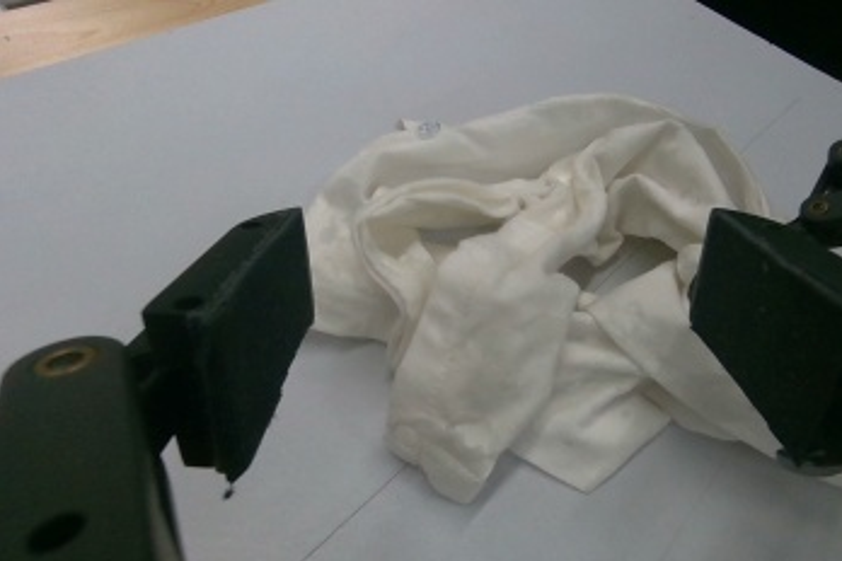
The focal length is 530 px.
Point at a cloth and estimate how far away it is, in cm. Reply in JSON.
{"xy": [463, 221], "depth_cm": 24.3}
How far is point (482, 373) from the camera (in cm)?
18.8
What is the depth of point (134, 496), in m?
0.051
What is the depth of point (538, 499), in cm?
19.8
